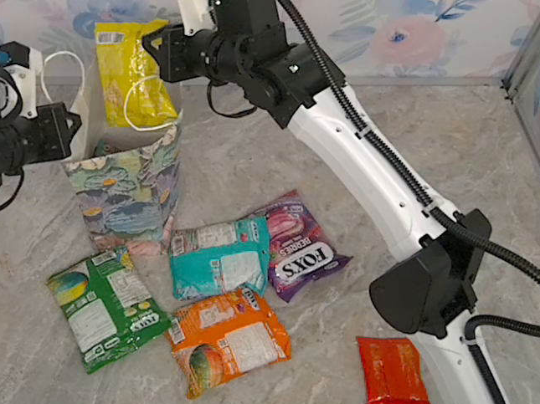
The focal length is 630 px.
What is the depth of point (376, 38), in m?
1.199
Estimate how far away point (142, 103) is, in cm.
85.4
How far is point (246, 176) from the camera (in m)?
1.091
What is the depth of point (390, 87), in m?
1.234
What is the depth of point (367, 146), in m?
0.608
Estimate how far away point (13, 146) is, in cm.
70.1
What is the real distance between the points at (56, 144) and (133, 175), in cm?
12.7
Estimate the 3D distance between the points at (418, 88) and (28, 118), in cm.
81.7
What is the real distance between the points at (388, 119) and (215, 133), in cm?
32.8
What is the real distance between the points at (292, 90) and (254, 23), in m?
0.084
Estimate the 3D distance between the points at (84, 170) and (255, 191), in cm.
38.0
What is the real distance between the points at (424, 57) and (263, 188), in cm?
44.6
